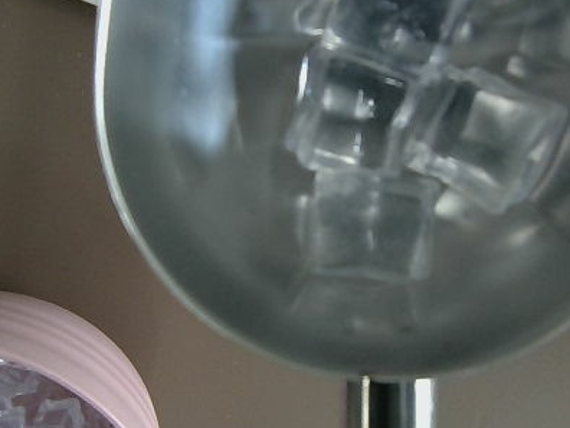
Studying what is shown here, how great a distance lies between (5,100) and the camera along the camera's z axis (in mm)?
345

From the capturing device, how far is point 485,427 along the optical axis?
427mm

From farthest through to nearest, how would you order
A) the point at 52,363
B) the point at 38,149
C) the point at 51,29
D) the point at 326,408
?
1. the point at 326,408
2. the point at 38,149
3. the point at 51,29
4. the point at 52,363

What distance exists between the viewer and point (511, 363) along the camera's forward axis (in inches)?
15.91

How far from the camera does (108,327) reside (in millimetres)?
403

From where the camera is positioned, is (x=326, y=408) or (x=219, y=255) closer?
(x=219, y=255)

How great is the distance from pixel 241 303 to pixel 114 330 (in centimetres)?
21.2

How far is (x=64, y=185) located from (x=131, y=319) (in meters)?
0.090

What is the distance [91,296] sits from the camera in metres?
0.393

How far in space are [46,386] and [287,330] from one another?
0.749ft

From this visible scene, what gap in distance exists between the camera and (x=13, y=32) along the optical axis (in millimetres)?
329

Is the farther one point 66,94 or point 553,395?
point 553,395

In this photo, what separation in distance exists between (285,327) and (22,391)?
225 mm

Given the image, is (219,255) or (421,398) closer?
(421,398)

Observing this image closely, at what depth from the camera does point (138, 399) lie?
34.3 cm

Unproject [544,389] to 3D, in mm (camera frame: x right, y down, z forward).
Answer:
(164, 111, 411)

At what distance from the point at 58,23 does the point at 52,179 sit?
0.083 meters

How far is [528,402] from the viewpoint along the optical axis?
41.6 cm

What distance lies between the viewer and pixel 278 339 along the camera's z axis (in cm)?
20.4

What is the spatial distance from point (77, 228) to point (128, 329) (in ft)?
0.231

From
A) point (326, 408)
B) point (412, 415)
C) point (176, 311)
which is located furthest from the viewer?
point (326, 408)

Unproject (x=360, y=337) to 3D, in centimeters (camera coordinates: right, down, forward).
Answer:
(2.3, 3.8, 20.3)

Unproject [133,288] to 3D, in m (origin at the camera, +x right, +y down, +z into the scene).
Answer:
(-0.087, 0.043, 0.389)
